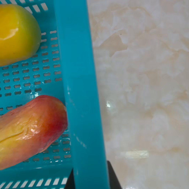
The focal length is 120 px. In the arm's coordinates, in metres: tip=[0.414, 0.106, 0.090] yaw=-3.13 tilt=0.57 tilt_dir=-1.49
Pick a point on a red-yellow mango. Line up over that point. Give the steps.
Red-yellow mango: at (18, 134)
Going straight down, the gripper lands at: (96, 169)
Error right in the picture ≈ -0.070 m
Error up in the picture ≈ 0.025 m
Picture right, in the arm's axes = (cos(yaw), sin(yaw)) = (cos(-3.13), sin(-3.13)) = (-1.000, -0.012)
Picture up, in the arm's axes = (-sin(yaw), cos(yaw)) = (0.012, -1.000)
Move = error right * picture right + error up * picture up = -0.070 * (-1.000, -0.012) + 0.025 * (0.012, -1.000) = (0.070, -0.024) m
Goal = tip + move = (0.414, 0.106) + (0.070, -0.024) = (0.484, 0.082) m
Length of the move = sqrt(0.070^2 + (-0.024)^2) = 0.074 m
Lined up before moving (within 0.02 m)? 0.074 >= 0.02, so no
